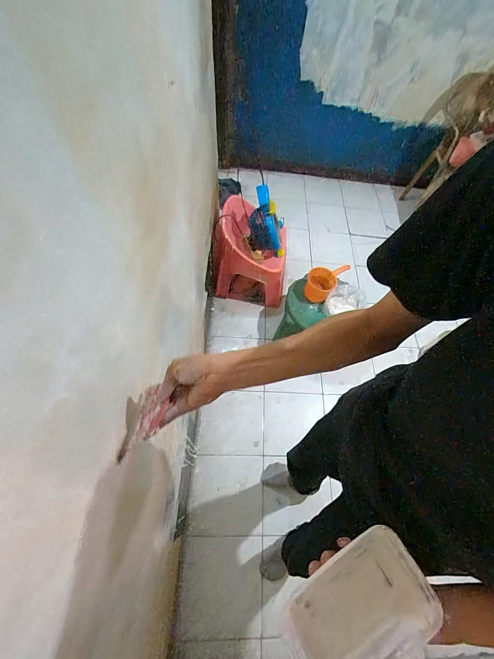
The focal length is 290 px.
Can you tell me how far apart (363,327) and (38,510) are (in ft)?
1.381

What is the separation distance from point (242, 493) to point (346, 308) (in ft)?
3.117

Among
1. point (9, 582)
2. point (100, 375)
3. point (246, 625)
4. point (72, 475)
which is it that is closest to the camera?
point (9, 582)

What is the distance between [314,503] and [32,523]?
111.3 cm

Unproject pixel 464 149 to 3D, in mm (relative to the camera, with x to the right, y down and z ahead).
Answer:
(1343, -1101, 1691)

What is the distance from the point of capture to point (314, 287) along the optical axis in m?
1.323

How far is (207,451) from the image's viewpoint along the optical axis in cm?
122.1

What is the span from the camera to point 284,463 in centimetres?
118.6

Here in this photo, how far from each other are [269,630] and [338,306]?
4.172 ft

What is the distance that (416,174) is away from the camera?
79.75 inches

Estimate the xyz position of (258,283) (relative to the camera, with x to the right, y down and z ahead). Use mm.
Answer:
(72, -236, 1491)

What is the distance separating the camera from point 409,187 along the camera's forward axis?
206.0 centimetres

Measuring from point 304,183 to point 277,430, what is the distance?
6.218 feet

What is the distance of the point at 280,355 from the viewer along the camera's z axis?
412mm

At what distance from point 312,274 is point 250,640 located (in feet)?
4.599

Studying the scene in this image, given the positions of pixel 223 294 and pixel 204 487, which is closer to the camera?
pixel 204 487

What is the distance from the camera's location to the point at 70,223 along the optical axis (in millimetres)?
577

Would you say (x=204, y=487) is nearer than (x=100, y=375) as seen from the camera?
No

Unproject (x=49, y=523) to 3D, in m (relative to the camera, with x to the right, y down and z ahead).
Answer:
(-0.183, 0.183, 0.277)

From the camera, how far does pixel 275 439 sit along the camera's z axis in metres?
1.233

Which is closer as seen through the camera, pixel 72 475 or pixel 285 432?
pixel 72 475

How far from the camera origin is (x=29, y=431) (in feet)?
0.816

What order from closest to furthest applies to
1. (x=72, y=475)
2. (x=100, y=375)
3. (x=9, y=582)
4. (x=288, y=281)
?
(x=9, y=582), (x=72, y=475), (x=100, y=375), (x=288, y=281)
